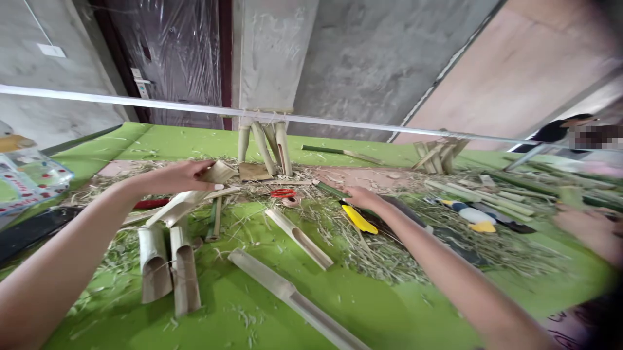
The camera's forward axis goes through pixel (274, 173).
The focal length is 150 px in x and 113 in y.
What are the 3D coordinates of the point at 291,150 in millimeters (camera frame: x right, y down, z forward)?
(100, -182, 906)

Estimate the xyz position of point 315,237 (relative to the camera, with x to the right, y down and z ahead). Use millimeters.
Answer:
(98, 196, 364)

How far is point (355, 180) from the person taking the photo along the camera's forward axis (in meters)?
0.668

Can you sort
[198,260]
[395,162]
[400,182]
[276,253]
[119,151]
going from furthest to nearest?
[395,162], [400,182], [119,151], [276,253], [198,260]

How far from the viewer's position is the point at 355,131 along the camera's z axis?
245.9 cm

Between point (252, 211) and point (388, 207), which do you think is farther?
point (252, 211)

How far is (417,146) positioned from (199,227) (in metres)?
1.149

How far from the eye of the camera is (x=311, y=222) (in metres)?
0.403

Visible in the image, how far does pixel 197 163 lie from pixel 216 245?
0.226 m

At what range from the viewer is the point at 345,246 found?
1.155 feet

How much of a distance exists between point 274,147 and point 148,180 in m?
0.447

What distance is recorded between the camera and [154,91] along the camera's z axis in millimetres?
1465

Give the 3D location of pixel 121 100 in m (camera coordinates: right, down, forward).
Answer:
(-0.460, -0.296, 0.468)

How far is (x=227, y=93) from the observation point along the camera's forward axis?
5.103ft

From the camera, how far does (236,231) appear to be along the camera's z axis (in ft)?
1.151

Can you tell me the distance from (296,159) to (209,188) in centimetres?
59.8

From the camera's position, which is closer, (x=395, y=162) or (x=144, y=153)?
(x=144, y=153)

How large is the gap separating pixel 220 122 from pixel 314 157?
1.485 meters

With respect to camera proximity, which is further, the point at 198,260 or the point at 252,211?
the point at 252,211

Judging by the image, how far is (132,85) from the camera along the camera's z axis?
1.376 metres

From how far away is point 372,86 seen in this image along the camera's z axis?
1.947 metres

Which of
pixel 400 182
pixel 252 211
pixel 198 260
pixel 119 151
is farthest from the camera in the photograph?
pixel 400 182

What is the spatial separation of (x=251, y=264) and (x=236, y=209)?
0.592 feet
